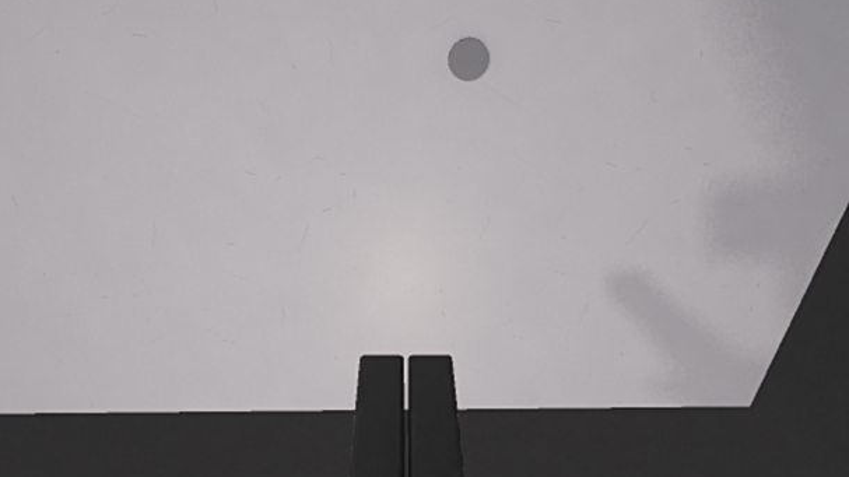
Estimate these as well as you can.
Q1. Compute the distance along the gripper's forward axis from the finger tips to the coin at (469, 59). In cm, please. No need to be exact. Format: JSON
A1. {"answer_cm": 22}

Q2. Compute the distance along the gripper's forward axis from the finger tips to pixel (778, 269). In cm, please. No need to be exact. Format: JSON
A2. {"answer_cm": 22}

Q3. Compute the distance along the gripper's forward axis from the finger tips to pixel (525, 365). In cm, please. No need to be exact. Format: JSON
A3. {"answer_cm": 23}

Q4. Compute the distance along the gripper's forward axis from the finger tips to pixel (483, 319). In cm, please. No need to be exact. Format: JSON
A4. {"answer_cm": 23}

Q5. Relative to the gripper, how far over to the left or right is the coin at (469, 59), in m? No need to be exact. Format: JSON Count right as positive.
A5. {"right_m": 0.03}

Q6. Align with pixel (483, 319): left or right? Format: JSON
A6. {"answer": "right"}

